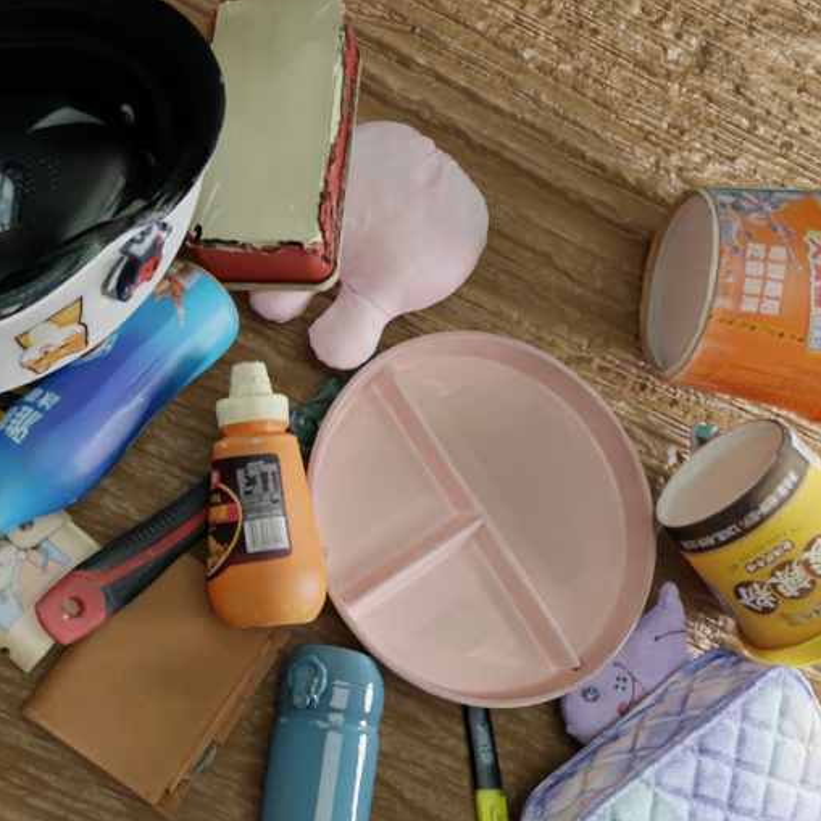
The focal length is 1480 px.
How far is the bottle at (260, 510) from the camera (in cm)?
82.9
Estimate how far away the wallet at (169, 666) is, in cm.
85.0
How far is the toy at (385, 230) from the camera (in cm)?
90.1
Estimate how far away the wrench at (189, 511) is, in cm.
86.1
